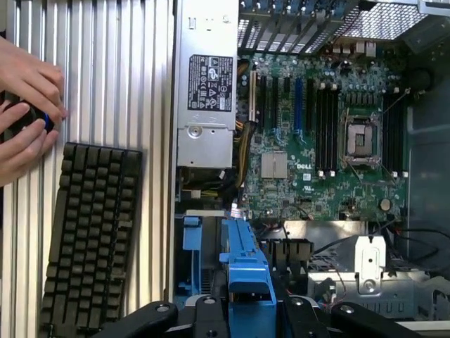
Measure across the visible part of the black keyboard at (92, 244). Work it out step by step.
True size ≈ 12.1 cm
Endpoints: (51, 238), (127, 250)
Size in pixels = √((127 - 51)² + (250 - 238)²) = 77 px
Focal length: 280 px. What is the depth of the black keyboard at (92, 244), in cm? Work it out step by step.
Distance = focal length · true size / size in pixels = 280 · 12.1 / 77 = 44.0 cm
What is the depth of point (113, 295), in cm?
44.0
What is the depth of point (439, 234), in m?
0.43
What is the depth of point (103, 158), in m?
0.44
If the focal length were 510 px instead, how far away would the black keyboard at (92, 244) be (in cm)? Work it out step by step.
Distance = focal length · true size / size in pixels = 510 · 12.1 / 77 = 80.1 cm
